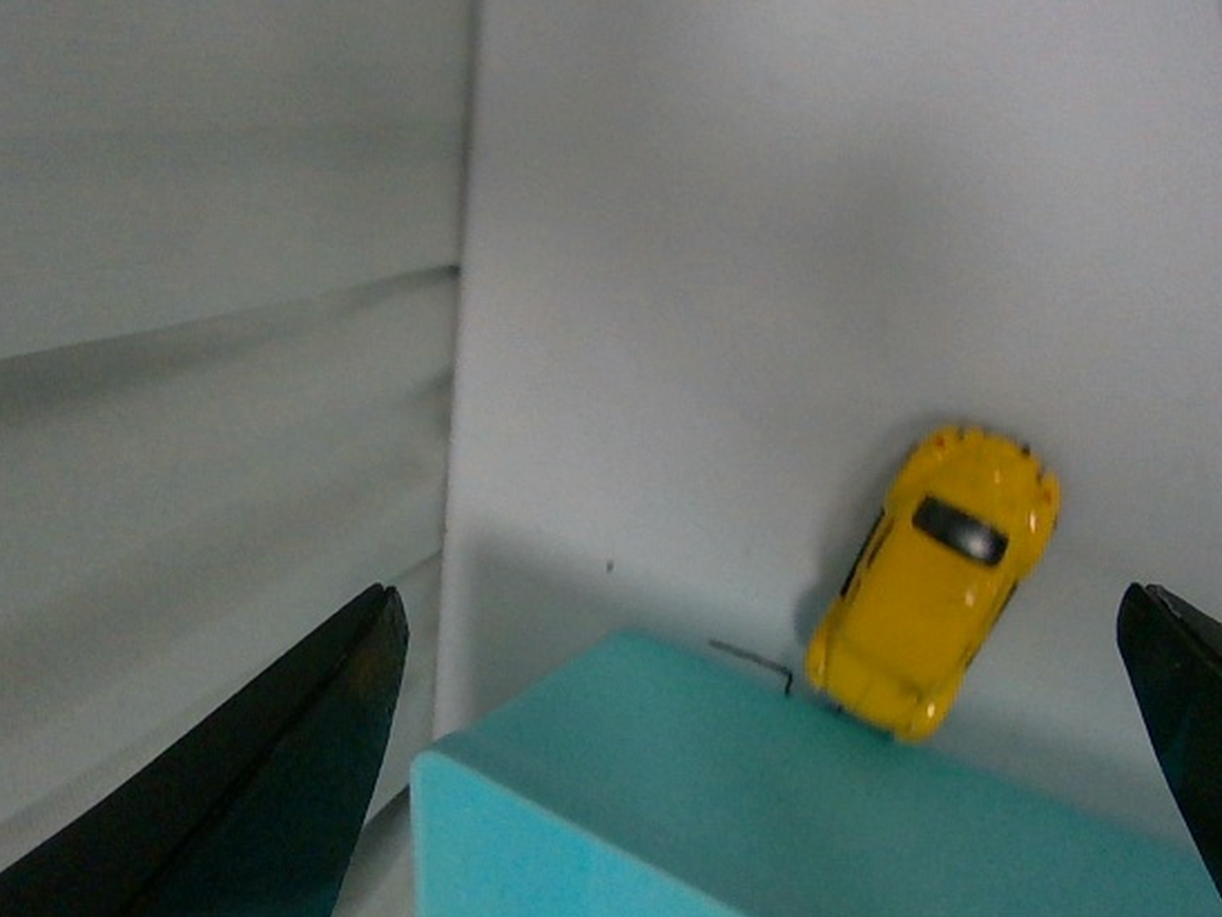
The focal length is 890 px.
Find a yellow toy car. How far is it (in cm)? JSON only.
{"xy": [964, 529], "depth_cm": 24.6}
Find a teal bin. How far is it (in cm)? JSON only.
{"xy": [647, 790], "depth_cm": 26.2}
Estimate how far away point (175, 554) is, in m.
0.254
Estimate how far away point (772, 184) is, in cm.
28.3
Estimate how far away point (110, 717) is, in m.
0.244
